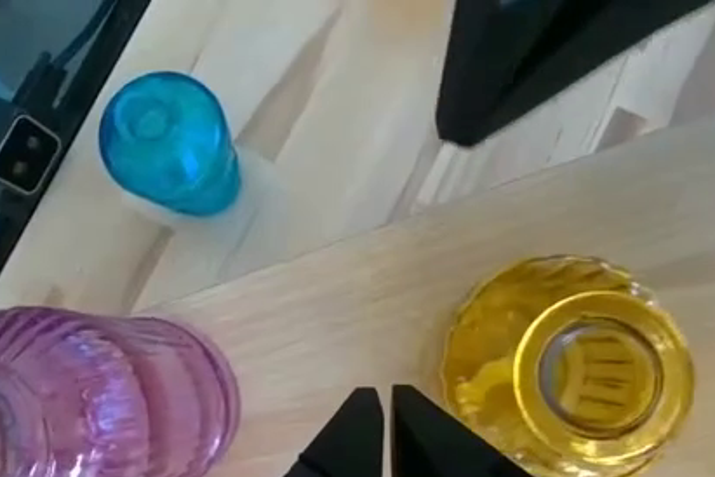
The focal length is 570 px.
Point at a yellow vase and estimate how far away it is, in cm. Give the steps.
Pixel: (567, 368)
Edges: (474, 293), (665, 441)
Apparent size = √((665 - 474)² + (441 - 293)²) = 242 px
True size ≈ 5.2 cm
Depth = focal length × true size / apparent size = 570 × 5.2 / 242 = 12.2 cm
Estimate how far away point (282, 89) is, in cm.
37.9
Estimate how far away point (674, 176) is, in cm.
21.2
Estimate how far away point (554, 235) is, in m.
0.214
